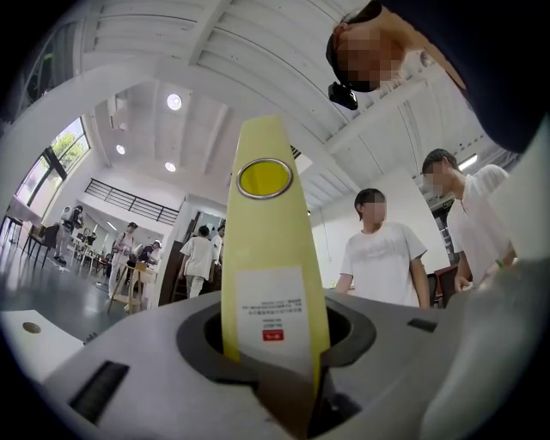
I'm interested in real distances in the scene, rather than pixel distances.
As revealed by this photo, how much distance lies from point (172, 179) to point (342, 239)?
310.09 inches

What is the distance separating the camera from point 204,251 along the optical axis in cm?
190.5

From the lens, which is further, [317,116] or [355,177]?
[355,177]

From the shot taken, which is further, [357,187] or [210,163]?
[210,163]

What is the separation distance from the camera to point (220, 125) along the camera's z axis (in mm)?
4416

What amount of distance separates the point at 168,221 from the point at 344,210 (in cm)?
688.2

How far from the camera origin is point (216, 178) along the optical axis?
7.105 m

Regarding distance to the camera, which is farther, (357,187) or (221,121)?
(221,121)

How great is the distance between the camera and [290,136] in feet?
4.655

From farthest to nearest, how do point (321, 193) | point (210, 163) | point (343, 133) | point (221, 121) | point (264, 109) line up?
1. point (210, 163)
2. point (221, 121)
3. point (321, 193)
4. point (343, 133)
5. point (264, 109)

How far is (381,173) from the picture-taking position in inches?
78.16

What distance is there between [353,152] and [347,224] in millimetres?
1362

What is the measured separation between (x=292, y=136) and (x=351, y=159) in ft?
3.738

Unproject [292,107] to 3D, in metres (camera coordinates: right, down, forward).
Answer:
(0.198, -1.409, 1.295)

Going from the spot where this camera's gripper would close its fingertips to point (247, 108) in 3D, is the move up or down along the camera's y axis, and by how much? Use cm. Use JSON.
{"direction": "up", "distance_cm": 128.9}

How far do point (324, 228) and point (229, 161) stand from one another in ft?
19.197

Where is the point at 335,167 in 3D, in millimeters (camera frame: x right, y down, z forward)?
(886, -819, 1768)

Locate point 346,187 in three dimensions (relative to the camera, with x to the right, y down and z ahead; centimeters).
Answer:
(146.5, -70.6, 247.2)

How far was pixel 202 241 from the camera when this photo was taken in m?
1.946

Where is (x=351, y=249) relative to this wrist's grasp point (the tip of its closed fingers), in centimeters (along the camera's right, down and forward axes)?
(50.4, 13.8, 69.0)

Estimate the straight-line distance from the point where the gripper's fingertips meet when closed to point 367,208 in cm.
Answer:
89.7

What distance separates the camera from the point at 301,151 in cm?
159.8

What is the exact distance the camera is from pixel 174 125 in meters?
4.055

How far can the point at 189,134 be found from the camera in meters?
4.590

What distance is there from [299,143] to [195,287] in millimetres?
2395

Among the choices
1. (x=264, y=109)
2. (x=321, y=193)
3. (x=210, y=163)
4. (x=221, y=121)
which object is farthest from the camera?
(x=210, y=163)

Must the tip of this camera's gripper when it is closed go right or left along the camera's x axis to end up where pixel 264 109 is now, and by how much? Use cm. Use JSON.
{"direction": "left", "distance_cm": 14.6}
